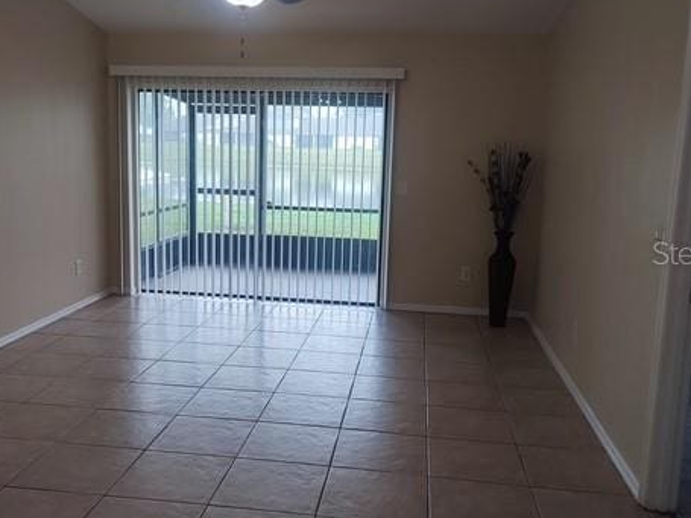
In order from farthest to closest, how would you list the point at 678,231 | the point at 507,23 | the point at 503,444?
the point at 507,23, the point at 503,444, the point at 678,231

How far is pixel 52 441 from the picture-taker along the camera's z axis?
9.53ft

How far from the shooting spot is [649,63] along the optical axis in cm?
280

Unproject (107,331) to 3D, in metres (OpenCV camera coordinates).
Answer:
(-1.83, 0.56, 4.71)

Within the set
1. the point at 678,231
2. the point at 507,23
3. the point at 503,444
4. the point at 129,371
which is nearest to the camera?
the point at 678,231

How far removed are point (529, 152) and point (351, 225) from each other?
1643 millimetres

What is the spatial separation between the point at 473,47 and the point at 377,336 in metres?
2.55

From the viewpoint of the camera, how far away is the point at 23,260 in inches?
175

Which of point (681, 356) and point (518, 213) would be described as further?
point (518, 213)

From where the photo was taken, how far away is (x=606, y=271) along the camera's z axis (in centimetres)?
331

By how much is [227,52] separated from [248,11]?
0.52 m

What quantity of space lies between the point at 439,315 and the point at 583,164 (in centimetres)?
211

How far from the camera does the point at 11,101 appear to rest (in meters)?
4.16

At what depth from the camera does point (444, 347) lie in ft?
15.4

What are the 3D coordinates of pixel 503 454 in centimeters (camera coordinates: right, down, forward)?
(74, 92, 299)

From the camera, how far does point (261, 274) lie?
19.2 ft

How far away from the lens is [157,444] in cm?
292

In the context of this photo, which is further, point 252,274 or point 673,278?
point 252,274

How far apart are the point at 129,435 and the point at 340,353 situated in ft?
5.83

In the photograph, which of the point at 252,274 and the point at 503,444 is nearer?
the point at 503,444

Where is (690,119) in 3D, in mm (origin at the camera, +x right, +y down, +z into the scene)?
(1259, -512, 2360)

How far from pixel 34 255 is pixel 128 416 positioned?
201cm

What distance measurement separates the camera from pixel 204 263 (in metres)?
5.88
